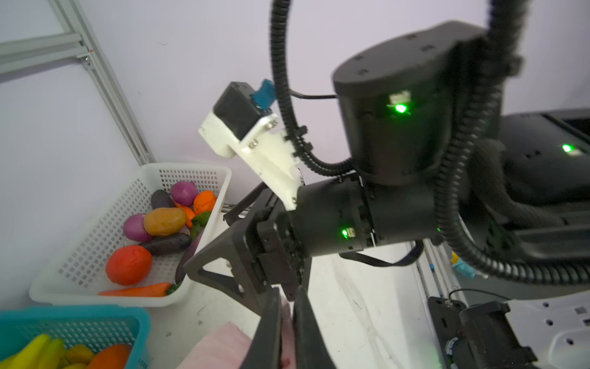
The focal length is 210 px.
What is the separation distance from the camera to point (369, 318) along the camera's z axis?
0.41 m

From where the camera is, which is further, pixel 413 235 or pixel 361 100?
pixel 413 235

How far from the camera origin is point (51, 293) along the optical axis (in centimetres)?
33.4

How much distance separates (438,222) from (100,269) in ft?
1.98

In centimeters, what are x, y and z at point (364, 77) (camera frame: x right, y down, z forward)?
(3.5, -4.6, 9.8)

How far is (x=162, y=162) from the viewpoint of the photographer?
610 millimetres

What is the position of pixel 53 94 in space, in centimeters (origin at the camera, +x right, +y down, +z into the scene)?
(-44.4, -15.4, 38.9)

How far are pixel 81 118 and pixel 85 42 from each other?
0.14 meters

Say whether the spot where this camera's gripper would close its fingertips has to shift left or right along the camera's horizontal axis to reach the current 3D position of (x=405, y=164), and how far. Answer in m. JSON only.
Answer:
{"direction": "right", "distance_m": 0.062}

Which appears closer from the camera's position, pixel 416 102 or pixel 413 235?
pixel 416 102

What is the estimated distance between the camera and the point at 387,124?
0.10 m

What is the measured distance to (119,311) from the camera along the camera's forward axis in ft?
1.02

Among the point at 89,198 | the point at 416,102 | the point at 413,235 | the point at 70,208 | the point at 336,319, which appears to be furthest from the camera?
the point at 89,198

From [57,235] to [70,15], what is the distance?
39.6 cm

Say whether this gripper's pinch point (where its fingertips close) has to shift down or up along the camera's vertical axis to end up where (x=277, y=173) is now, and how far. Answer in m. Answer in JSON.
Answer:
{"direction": "up", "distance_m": 0.057}

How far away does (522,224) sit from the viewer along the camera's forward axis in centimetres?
10.1

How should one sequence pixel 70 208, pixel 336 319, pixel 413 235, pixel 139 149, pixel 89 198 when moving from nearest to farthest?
pixel 413 235 < pixel 336 319 < pixel 70 208 < pixel 89 198 < pixel 139 149

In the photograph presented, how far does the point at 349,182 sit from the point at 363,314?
1.203 feet

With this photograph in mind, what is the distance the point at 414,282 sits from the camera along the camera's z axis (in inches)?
17.94

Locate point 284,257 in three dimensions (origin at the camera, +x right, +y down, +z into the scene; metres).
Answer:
(-0.004, 0.047, 0.138)

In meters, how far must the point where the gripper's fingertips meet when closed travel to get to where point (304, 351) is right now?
0.03

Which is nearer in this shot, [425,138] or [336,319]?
[425,138]

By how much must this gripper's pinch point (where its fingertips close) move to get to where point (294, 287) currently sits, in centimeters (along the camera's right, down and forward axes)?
(0.4, 1.8, 5.1)

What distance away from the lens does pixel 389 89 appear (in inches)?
3.59

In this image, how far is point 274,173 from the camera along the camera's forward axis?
15.7 centimetres

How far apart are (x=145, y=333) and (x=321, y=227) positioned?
31.4cm

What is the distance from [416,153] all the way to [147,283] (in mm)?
542
